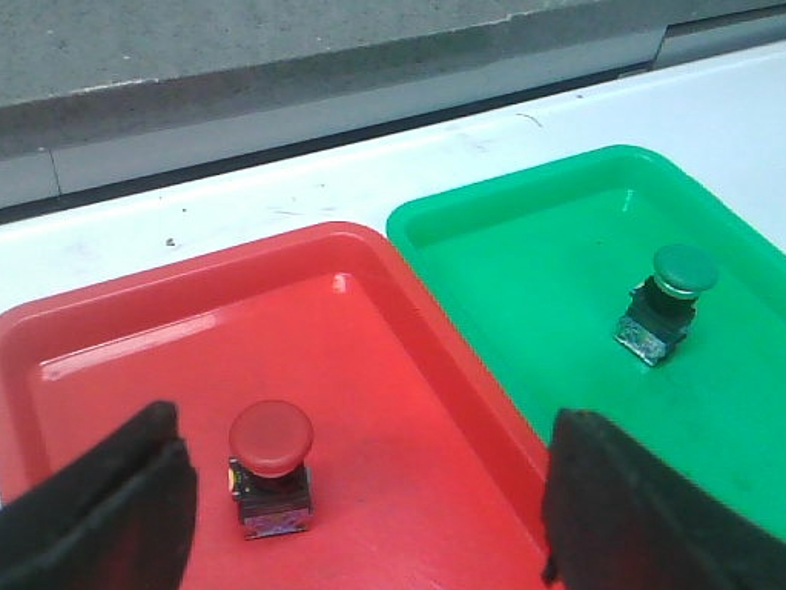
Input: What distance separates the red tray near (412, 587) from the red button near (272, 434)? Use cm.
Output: 11.0
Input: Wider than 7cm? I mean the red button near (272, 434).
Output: No
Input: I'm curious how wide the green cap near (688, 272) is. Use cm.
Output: 3.8
